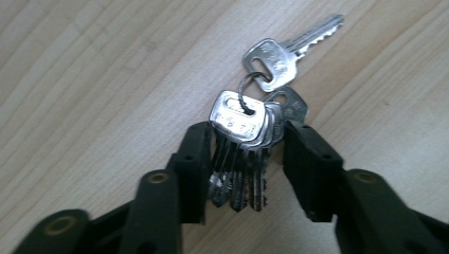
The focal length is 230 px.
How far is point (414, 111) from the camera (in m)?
0.108
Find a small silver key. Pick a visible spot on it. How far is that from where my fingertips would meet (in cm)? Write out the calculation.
Where the fingertips would meet: at (244, 142), depth ≈ 11.4 cm
Small silver key: at (277, 55), depth ≈ 10.8 cm
Forward = object depth - fingertip depth = 10.8 - 11.4 = -0.6 cm
Right of the fingertips ≈ 1.5 cm
Down from the fingertips ≈ -4.1 cm
Straight-line distance = sqrt(forward^2 + right^2 + down^2) = sqrt((-0.6)^2 + 1.5^2 + (-4.1)^2) = 4.4 cm
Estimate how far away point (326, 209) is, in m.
0.073
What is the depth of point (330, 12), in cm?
10.9
